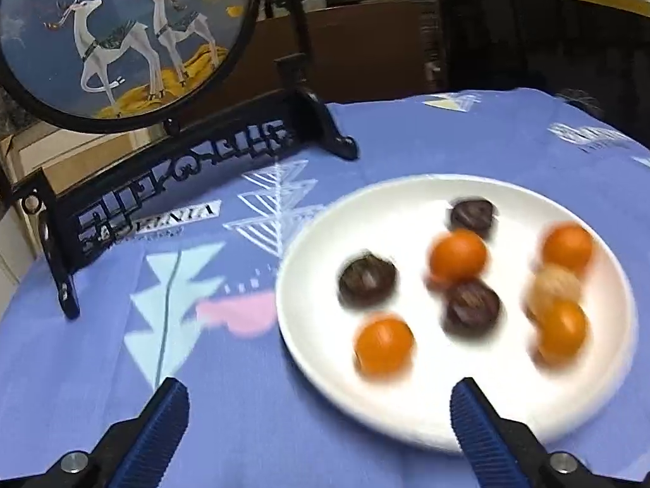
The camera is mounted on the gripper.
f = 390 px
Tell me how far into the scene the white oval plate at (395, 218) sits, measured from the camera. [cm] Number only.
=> 33.7
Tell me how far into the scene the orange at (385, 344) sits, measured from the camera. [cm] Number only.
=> 21.5
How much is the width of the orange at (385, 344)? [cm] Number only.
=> 3.4
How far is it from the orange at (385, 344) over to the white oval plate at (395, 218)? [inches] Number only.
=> 6.1
